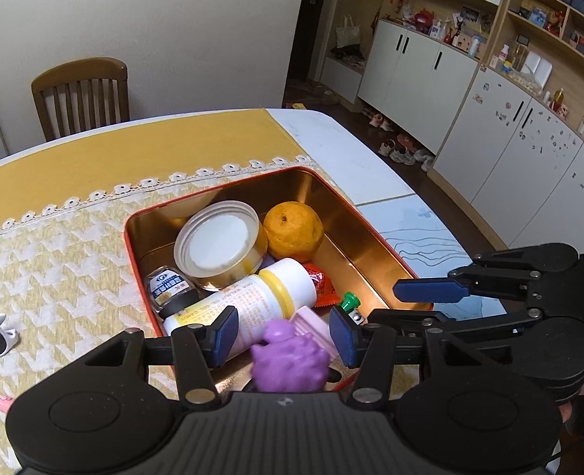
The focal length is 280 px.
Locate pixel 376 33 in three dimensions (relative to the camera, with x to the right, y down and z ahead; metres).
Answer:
(0.732, -1.736, 1.890)

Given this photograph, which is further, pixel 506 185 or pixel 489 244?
pixel 489 244

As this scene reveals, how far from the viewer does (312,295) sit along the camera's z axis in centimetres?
20.4

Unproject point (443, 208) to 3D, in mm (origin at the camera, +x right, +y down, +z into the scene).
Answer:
(1031, -204, 1742)

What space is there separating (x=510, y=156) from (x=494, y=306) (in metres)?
1.610

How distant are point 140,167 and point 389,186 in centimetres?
35.3

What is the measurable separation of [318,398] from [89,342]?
0.719ft

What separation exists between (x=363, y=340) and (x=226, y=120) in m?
0.436

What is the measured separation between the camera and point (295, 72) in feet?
8.898

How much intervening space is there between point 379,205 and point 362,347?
0.974 ft

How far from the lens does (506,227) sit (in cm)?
147.2

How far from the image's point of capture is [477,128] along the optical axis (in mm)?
1477

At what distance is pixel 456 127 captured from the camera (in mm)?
1621

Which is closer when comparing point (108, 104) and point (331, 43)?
point (108, 104)

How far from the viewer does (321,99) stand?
2.456 meters

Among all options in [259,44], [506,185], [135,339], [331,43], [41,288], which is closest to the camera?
[135,339]

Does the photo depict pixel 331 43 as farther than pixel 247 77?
Yes

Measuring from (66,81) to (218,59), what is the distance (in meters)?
0.615

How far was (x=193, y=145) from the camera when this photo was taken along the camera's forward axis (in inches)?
14.93

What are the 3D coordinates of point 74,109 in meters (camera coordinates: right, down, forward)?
(-0.824, -0.498, 0.767)

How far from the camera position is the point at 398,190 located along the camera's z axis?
15.98 inches

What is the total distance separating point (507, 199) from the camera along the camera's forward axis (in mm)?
1422

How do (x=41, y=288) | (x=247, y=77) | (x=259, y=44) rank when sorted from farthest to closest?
1. (x=247, y=77)
2. (x=259, y=44)
3. (x=41, y=288)
